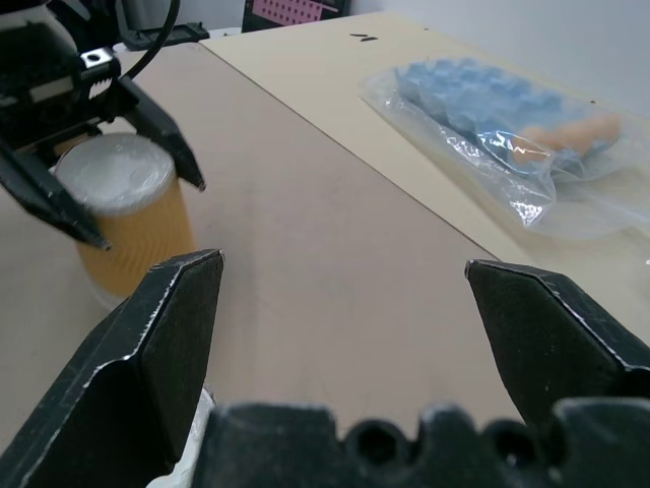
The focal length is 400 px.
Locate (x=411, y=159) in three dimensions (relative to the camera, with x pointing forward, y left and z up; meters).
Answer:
(0.413, -0.095, 0.086)

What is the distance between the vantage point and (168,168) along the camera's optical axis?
0.681ft

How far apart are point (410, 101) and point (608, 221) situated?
9.30 inches

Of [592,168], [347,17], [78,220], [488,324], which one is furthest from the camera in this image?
[347,17]

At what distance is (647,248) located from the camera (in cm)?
33.2

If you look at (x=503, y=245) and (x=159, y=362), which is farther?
(x=503, y=245)

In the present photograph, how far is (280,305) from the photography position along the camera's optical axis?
0.27 meters

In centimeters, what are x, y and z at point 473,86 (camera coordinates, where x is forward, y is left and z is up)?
(48.2, -18.7, 18.8)

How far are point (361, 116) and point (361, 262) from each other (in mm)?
239

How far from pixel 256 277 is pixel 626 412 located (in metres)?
0.25

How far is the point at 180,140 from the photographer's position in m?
0.22

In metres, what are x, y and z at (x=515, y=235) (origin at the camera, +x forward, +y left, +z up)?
(0.333, -0.164, 0.006)

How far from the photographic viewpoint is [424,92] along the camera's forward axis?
0.46 metres

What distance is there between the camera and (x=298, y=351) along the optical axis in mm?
243

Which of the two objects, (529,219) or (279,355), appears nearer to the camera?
(279,355)

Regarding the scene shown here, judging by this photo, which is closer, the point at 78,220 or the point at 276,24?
the point at 78,220

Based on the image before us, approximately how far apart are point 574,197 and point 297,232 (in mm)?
263

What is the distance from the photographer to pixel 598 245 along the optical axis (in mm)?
332

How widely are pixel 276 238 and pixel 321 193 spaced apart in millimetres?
72

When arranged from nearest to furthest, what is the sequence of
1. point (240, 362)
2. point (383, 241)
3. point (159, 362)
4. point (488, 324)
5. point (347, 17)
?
point (159, 362), point (488, 324), point (240, 362), point (383, 241), point (347, 17)

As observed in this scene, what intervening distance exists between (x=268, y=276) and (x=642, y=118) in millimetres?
535

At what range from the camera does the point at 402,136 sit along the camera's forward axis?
0.44m

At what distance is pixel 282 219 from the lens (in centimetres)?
33.3
